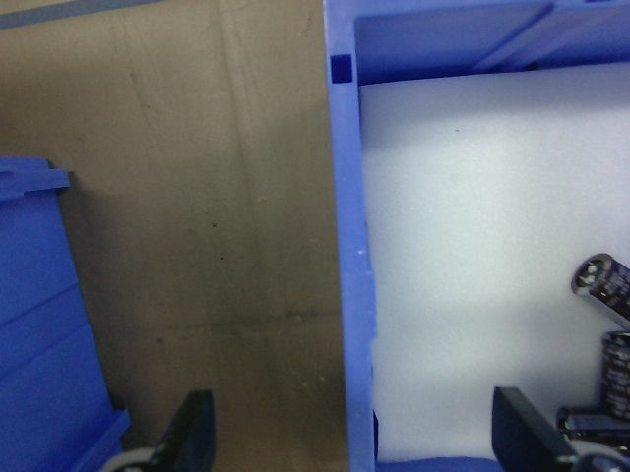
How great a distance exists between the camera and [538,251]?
0.290 metres

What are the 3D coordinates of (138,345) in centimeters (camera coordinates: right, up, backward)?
(-13.9, -8.5, -35.0)

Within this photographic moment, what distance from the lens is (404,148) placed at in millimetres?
282

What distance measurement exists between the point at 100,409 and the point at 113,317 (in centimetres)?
6.8

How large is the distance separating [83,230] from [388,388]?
24.7 centimetres

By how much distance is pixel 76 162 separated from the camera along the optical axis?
0.325 m

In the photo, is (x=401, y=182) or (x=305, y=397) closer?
(x=401, y=182)

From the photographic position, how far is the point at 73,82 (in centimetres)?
31.5

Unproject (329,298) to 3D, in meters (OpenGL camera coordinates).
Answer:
(0.008, -0.046, -0.334)

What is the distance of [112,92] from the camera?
0.315 m

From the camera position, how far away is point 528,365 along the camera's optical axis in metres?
0.305

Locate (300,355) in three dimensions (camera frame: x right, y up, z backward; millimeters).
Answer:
(-14, -91, -344)

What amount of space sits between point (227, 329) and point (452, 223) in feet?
0.594

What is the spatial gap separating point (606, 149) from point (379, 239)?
147 mm

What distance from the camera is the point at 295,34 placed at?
303mm

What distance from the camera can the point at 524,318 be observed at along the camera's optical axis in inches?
11.77

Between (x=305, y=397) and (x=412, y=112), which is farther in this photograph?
(x=305, y=397)

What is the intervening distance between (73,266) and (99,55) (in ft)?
0.499

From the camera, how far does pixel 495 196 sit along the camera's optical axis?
285 millimetres

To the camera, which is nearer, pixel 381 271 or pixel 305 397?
pixel 381 271

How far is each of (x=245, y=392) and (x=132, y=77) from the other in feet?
0.801
